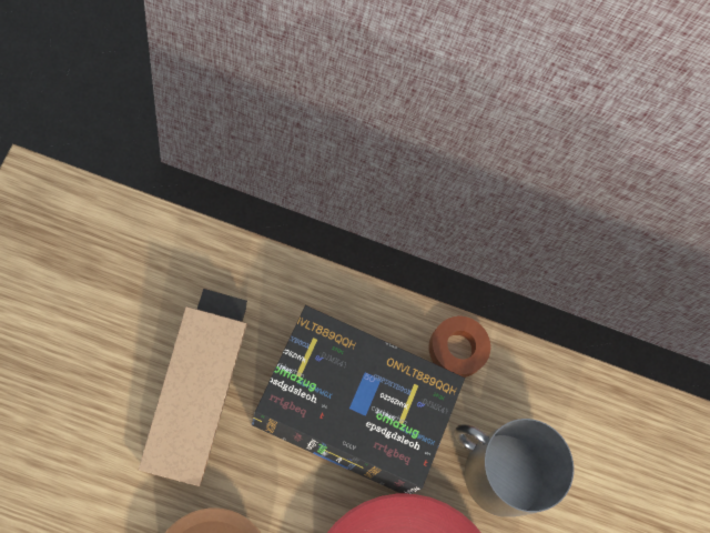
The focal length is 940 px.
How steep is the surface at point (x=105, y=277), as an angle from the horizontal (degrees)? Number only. 0
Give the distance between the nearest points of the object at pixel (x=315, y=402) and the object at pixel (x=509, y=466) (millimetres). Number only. 14
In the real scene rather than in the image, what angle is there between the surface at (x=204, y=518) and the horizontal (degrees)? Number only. 78
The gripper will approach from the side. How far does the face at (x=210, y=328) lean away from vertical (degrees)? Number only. 75
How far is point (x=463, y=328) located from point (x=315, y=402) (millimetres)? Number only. 203
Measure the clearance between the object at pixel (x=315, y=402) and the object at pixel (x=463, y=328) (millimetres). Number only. 19
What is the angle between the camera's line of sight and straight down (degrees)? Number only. 21
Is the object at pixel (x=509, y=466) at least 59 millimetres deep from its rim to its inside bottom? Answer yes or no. Yes
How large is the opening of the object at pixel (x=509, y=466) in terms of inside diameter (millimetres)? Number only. 88
